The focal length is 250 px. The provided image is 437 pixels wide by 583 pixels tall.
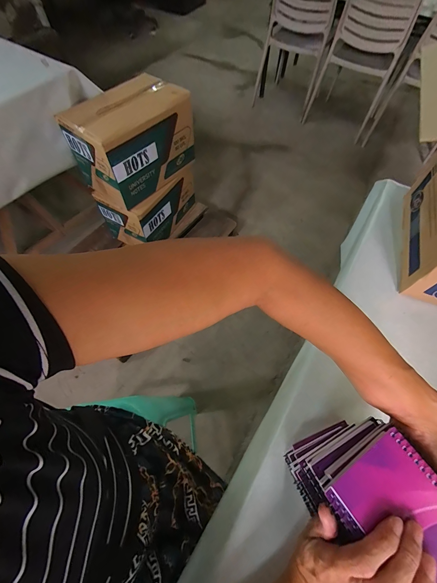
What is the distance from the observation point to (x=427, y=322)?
437 millimetres

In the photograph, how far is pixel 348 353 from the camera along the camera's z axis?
0.785 ft

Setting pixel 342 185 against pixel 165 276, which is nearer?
pixel 165 276

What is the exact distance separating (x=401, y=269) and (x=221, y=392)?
92.7 cm

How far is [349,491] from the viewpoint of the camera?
21.7 cm

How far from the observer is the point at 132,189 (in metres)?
1.08

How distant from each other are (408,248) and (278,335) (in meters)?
0.86

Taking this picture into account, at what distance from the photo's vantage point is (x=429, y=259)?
0.41 metres

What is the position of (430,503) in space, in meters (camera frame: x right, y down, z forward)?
(0.177, 0.177, 0.211)

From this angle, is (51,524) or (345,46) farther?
(345,46)

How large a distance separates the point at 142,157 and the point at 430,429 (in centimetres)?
114.9

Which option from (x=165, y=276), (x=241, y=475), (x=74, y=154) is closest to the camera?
(x=165, y=276)

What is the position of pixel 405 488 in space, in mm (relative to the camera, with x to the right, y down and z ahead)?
(159, 168, 216)

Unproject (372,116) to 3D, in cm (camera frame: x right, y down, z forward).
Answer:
(124.6, -141.9, 204.7)

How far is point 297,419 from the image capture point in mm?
369

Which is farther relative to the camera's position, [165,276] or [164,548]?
[164,548]

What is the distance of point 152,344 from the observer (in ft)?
0.58

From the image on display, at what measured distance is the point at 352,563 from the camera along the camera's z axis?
0.643 feet

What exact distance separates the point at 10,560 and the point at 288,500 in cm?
29.7

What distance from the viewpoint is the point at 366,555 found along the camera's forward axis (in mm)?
193

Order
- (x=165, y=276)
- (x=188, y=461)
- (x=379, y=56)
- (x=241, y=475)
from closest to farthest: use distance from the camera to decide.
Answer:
1. (x=165, y=276)
2. (x=241, y=475)
3. (x=188, y=461)
4. (x=379, y=56)

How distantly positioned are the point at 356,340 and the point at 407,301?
31.3cm

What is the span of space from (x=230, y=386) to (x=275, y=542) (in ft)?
2.94
